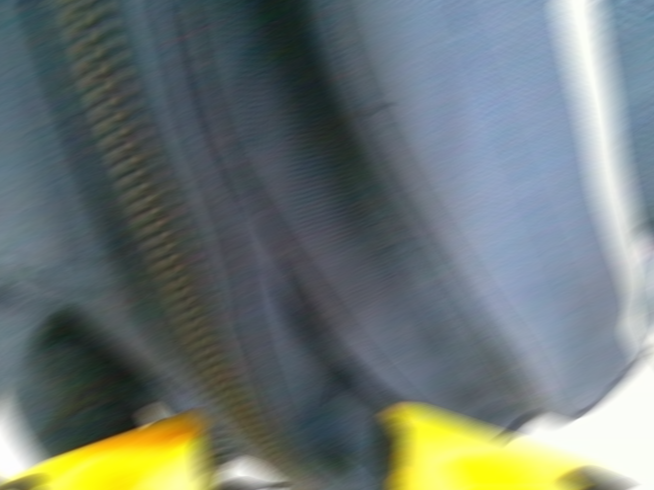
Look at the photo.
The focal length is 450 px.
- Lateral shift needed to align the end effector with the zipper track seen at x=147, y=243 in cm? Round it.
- Left 2 centimeters.
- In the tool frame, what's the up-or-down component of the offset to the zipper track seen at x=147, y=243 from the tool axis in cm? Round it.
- Up 5 centimeters.
